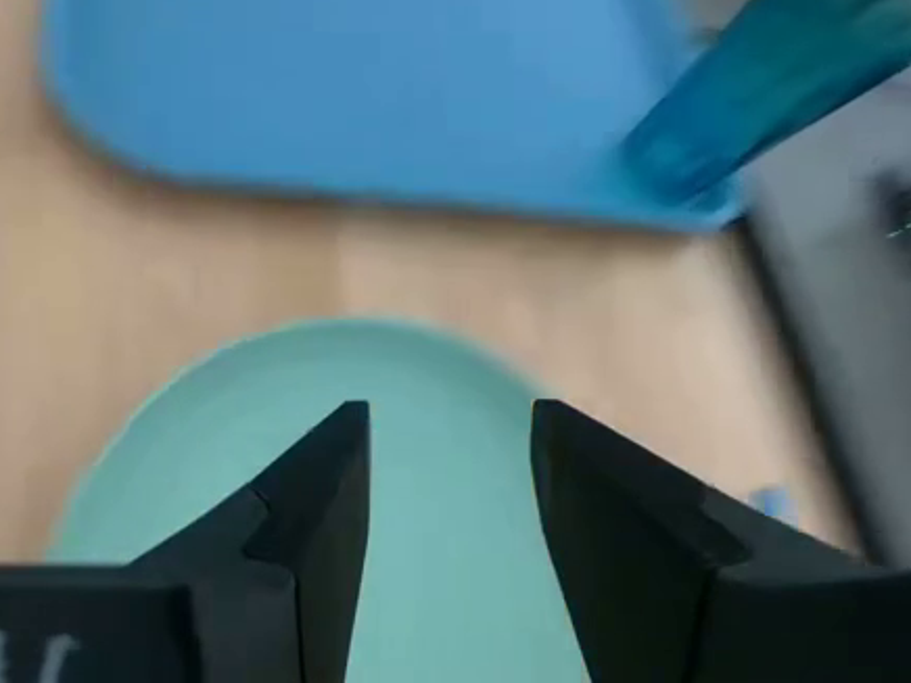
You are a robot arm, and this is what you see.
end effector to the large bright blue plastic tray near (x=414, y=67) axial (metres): 0.340
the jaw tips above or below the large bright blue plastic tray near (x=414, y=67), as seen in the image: below
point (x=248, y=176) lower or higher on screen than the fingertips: higher
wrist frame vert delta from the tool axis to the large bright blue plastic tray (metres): 0.049 up
